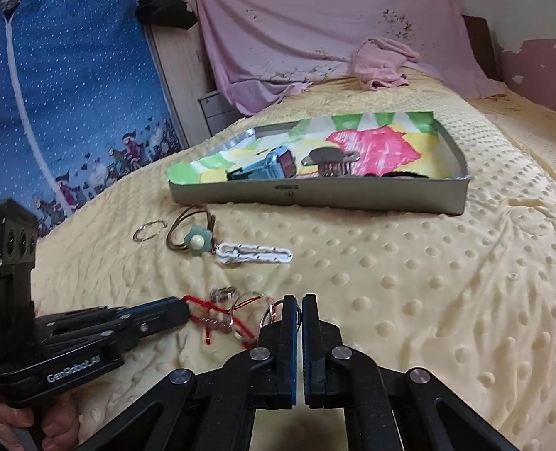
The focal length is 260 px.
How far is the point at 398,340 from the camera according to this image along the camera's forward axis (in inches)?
4.22

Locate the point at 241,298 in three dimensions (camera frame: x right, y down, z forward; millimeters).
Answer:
(-25, 48, 164)

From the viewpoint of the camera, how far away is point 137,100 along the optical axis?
95.5cm

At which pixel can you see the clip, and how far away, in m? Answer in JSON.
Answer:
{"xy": [257, 253], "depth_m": 0.199}

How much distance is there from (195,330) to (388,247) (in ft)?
0.467

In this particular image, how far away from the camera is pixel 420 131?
339 millimetres

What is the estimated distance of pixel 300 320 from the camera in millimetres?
109

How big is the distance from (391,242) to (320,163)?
11.6 centimetres

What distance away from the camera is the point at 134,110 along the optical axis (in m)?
0.944

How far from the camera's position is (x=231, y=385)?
0.204 ft

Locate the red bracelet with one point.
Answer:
(209, 319)

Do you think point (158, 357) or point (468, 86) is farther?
point (468, 86)

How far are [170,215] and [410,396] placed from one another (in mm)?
318

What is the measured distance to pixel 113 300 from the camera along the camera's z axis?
0.197 metres

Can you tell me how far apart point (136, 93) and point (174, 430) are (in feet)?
4.238

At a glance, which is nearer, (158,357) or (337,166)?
(158,357)

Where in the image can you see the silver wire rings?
(271, 312)

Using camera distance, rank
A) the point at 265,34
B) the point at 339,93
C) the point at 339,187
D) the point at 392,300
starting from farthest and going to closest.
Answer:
the point at 265,34 > the point at 339,93 > the point at 339,187 > the point at 392,300

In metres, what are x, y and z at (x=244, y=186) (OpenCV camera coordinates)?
(-0.034, -0.039, 0.256)

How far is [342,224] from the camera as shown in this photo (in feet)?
0.689

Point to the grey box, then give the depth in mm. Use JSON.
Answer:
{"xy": [322, 199], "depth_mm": 229}
